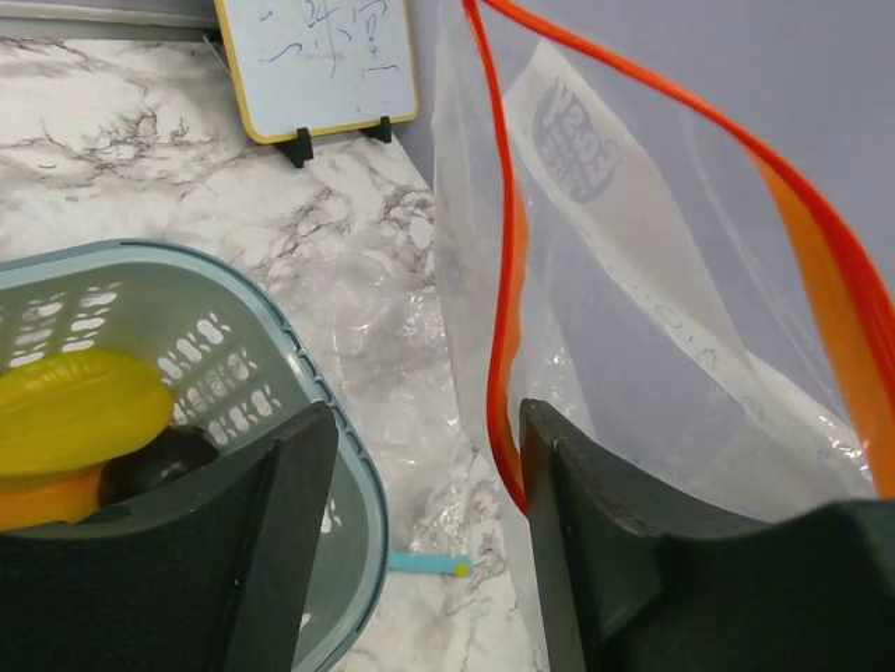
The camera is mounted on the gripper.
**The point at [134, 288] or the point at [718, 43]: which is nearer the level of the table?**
The point at [134, 288] is lower.

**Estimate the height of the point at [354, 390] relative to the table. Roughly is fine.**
Its height is 0.00 m.

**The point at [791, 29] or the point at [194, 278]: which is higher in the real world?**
It's the point at [791, 29].

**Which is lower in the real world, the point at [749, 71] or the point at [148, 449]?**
The point at [148, 449] is lower.

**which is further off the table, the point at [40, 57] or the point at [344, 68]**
The point at [344, 68] is higher.

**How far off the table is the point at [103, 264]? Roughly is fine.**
It's 0.17 m up.

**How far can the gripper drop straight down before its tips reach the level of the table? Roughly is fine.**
I'd estimate 0.29 m.

